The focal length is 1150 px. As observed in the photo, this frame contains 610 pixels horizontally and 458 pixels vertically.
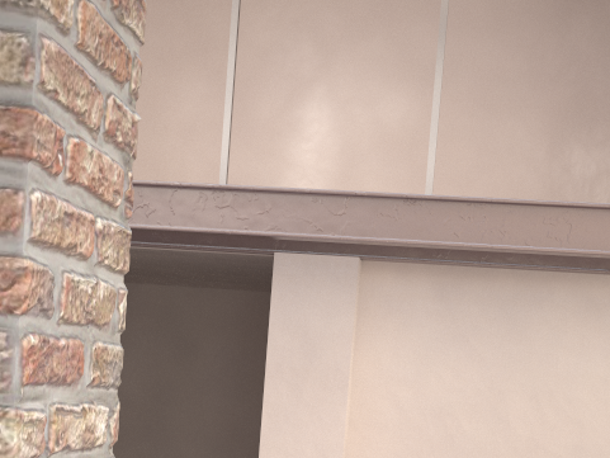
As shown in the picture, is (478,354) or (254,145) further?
(254,145)

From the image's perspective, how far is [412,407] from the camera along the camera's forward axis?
216 inches

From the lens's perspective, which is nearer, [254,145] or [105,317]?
[105,317]

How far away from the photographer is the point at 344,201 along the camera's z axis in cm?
494

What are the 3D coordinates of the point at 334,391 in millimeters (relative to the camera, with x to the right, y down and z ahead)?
(138, 755, 5351)

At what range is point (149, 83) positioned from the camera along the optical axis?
777 cm

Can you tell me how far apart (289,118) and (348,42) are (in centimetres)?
59

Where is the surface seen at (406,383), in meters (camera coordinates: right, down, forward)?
(0.49, 0.74, 5.50)

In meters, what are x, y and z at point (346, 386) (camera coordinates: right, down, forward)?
(0.20, 0.73, 5.35)

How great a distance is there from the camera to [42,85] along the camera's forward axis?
4.15 ft

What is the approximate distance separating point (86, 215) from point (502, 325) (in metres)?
4.26

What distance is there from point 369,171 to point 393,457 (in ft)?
8.20

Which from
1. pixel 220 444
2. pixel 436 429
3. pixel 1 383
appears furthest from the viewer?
pixel 220 444

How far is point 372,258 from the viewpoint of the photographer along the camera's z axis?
5555 mm

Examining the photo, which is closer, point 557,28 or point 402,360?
point 402,360

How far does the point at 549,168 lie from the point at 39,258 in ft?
20.9

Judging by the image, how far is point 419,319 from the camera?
553 cm

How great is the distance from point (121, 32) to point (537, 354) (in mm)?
4190

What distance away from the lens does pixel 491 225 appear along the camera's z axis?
4.85 metres

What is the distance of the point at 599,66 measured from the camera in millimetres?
7420

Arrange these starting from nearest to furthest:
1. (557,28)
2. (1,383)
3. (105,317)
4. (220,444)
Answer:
(1,383)
(105,317)
(557,28)
(220,444)

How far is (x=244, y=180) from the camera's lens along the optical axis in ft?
24.9

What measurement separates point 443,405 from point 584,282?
860mm
